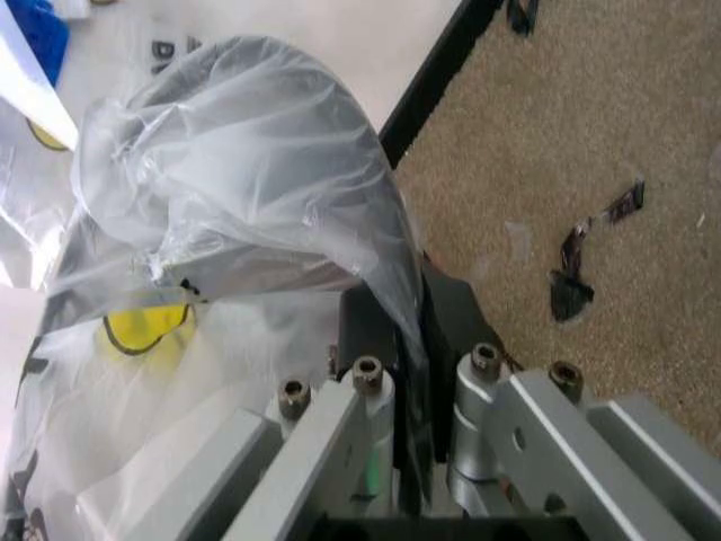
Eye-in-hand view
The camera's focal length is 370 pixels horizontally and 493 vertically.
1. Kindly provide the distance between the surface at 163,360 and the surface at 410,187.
40.7 cm
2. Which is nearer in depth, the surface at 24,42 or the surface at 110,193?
the surface at 110,193
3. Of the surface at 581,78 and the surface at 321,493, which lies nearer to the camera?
the surface at 321,493
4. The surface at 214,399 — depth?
13.9 cm
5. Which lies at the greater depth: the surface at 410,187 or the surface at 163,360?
the surface at 410,187
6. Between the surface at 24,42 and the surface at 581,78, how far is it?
47.0 cm
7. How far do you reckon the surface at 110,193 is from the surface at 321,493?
14.6 cm
